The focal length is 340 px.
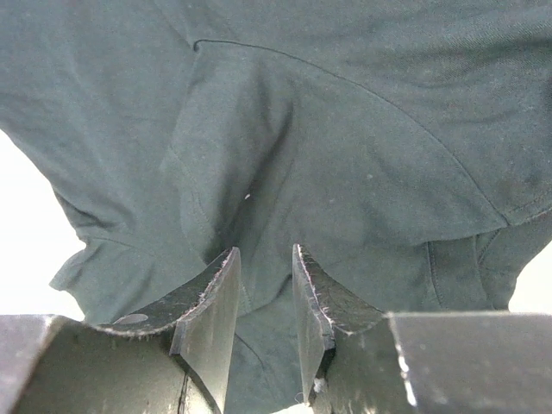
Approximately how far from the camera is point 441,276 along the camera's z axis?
0.20 m

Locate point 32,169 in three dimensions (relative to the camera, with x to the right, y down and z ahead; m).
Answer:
(-0.222, -0.036, 0.305)

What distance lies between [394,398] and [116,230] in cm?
28.9

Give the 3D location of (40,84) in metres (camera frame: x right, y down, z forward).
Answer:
(-0.200, -0.106, 0.284)

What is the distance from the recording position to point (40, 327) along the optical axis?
3.4 cm

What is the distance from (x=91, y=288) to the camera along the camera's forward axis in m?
0.31

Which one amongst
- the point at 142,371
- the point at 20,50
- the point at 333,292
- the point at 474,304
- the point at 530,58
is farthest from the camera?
the point at 20,50

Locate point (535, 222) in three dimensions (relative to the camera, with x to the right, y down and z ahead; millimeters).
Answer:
(138, 7, 180)

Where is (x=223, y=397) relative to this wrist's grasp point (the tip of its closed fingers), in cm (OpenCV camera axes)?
(-1.2, 4.2, -3.8)

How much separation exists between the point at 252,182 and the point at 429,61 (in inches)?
4.87

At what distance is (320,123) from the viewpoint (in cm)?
20.9

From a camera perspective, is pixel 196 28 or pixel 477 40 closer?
pixel 477 40

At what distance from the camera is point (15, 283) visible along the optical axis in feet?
1.12

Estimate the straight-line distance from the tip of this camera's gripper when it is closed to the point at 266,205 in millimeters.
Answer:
83

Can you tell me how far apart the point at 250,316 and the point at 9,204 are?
0.858ft

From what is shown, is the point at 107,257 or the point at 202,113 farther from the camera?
the point at 107,257

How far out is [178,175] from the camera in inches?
9.42

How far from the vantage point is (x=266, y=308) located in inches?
9.70

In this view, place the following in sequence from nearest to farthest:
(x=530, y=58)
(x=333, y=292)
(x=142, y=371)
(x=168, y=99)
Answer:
(x=142, y=371), (x=333, y=292), (x=530, y=58), (x=168, y=99)

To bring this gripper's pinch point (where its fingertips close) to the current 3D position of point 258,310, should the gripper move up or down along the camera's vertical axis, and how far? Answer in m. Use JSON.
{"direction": "down", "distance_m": 0.054}

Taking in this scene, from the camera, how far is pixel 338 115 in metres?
0.20

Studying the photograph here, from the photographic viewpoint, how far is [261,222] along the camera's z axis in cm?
23.2

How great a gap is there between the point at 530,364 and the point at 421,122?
0.594 feet

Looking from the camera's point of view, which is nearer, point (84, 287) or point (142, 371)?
point (142, 371)

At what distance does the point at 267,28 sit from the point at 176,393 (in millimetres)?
205

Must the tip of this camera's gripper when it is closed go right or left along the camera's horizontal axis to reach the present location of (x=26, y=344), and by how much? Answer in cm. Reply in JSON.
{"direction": "left", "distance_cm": 1.9}

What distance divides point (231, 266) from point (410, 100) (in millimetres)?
138
